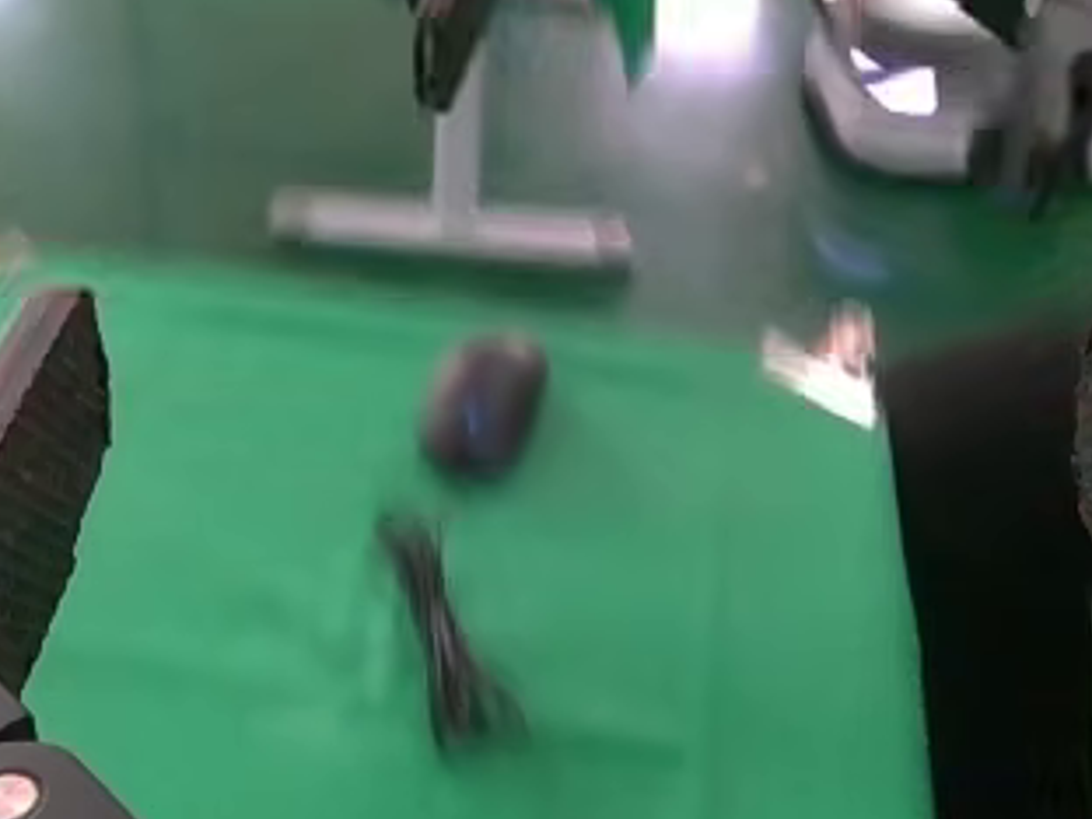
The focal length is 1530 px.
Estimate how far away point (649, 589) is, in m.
0.70
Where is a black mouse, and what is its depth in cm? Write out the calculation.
Location: (491, 383)
Endpoints: (459, 478), (505, 339)
Size in the image = √((505 - 459)² + (478 - 339)²) = 146 px
Actual size ≈ 7.4 cm
Distance from the camera = focal length × actual size / size in the image = 1530 × 7.4 / 146 = 77.5 cm
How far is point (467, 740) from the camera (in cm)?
63.0
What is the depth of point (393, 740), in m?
0.63
